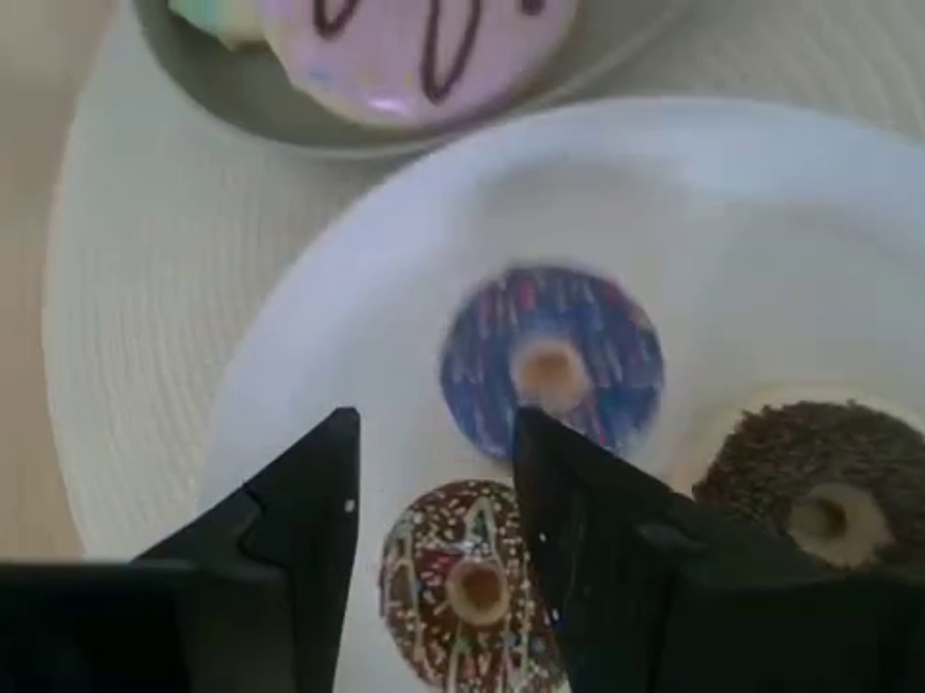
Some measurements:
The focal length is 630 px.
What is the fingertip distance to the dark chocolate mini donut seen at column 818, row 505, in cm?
approx. 7.1 centimetres
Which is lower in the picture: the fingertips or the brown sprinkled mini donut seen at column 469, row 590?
the brown sprinkled mini donut seen at column 469, row 590
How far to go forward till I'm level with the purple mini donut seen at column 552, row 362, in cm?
approx. 3.2 centimetres
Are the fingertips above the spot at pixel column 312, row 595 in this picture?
yes
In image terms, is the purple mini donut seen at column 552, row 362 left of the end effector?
no
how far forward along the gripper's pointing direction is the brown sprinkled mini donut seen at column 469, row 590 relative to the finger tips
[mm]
approx. 11 millimetres
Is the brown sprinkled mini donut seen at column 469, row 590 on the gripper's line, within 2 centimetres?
no
